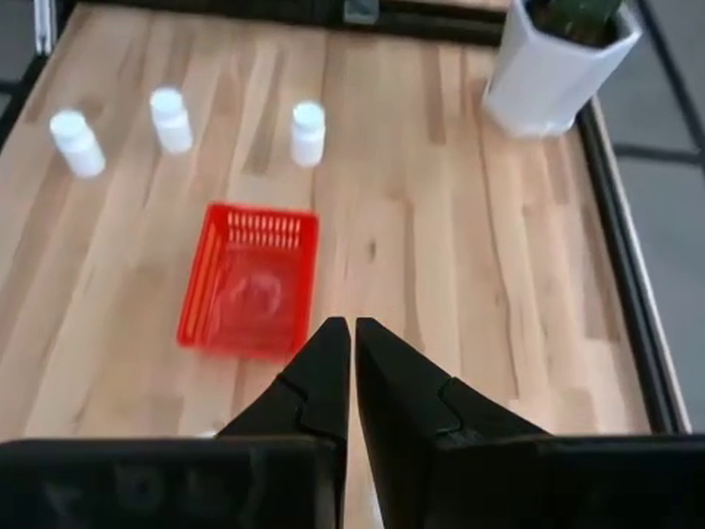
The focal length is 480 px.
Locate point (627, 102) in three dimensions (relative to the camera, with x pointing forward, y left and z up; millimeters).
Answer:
(1897, -1051, 623)

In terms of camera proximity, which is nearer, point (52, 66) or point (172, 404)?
point (172, 404)

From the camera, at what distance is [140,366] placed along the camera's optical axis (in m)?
0.448

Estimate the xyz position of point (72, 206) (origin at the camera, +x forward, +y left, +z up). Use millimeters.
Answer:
(521, 322, 67)

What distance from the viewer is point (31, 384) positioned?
17.20 inches

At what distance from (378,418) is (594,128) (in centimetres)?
68.8

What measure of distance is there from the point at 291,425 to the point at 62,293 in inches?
19.84

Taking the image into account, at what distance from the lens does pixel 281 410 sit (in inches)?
2.61

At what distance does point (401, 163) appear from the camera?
0.610 metres

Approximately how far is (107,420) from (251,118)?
1.309ft

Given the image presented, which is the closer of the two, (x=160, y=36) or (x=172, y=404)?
(x=172, y=404)

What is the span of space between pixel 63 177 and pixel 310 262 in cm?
32.4

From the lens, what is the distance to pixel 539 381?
0.501m

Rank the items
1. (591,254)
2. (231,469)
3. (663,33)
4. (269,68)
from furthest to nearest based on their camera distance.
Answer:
(663,33) → (269,68) → (591,254) → (231,469)

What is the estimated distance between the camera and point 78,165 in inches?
20.47

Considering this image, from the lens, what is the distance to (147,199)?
538 millimetres

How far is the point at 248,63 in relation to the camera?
0.662m

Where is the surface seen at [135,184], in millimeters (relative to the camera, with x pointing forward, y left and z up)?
(545, 257, 95)

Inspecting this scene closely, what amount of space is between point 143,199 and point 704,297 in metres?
1.639

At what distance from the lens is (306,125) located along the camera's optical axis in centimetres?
53.6

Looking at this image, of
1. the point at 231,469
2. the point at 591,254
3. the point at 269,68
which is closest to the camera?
the point at 231,469

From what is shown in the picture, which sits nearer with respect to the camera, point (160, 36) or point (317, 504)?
point (317, 504)

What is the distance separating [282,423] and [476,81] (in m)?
0.722
